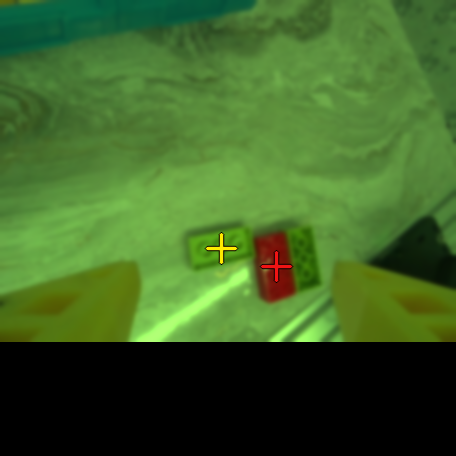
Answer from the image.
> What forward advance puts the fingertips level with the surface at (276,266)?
~0.142 m.
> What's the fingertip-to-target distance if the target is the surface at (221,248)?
~0.183 m.
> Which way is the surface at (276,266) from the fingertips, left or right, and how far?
Right by 0.042 m.
